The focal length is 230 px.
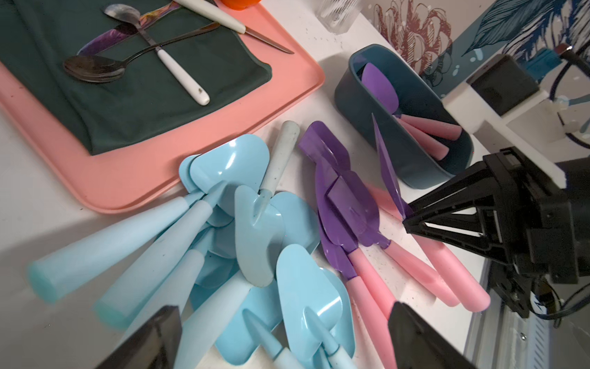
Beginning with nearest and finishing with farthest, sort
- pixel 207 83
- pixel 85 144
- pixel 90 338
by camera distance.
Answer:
pixel 90 338, pixel 85 144, pixel 207 83

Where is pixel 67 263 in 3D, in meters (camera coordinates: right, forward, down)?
(-0.130, 0.130, 0.042)

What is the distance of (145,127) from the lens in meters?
0.236

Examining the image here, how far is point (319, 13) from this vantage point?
0.509 m

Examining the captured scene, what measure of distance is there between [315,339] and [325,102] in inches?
12.66

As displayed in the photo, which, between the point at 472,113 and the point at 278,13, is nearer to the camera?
the point at 472,113

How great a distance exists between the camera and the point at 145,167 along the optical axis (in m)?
0.226

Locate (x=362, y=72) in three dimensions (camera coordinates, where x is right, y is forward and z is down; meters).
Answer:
(0.125, 0.440, -0.195)

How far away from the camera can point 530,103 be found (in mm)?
161

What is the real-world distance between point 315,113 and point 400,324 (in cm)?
32.7

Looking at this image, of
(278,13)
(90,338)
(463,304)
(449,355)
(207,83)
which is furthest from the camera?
(278,13)

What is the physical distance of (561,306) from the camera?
0.423 meters

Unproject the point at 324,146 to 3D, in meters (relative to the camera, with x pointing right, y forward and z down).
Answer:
(0.042, 0.336, -0.050)

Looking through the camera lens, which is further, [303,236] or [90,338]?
[303,236]

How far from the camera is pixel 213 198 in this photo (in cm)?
21.8

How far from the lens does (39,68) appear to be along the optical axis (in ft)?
0.698

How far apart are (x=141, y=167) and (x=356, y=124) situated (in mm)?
311

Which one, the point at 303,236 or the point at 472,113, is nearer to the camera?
the point at 472,113

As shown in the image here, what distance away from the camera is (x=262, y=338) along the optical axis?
200 mm

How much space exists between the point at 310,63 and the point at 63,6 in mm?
333

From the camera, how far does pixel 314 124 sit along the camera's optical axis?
1.077 ft

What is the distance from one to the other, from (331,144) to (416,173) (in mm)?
142

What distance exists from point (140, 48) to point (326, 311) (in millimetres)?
349
